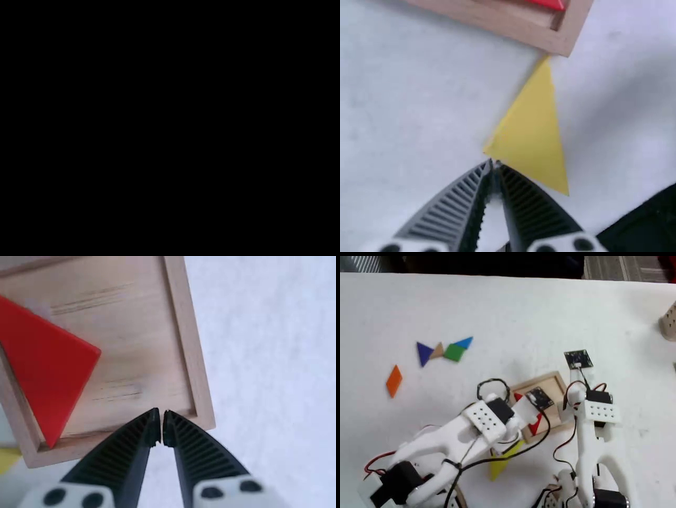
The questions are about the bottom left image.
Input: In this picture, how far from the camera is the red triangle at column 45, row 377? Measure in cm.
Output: about 14.2 centimetres
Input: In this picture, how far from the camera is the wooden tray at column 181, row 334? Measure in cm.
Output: about 14.1 centimetres
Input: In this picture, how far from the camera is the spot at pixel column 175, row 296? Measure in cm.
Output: about 13.6 centimetres
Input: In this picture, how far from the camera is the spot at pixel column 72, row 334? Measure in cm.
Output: about 13.8 centimetres
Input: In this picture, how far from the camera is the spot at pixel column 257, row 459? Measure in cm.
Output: about 16.8 centimetres
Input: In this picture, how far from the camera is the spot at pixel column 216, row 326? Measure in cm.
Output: about 14.2 centimetres
